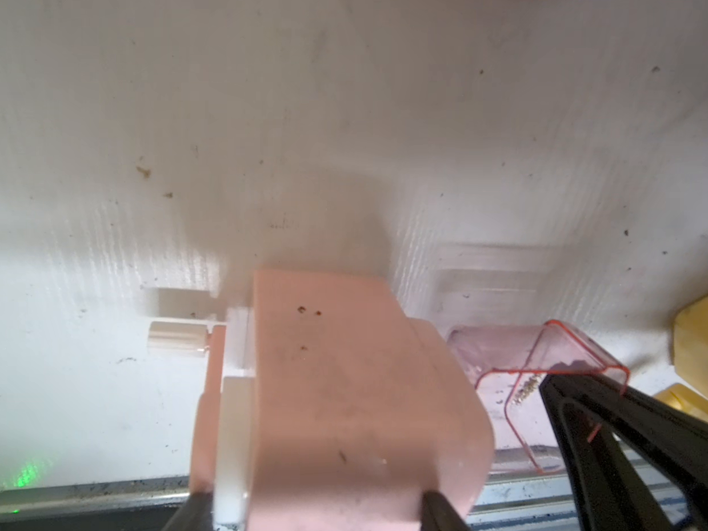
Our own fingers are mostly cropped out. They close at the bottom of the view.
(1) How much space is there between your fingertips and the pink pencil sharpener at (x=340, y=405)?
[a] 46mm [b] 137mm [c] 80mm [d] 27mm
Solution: [d]
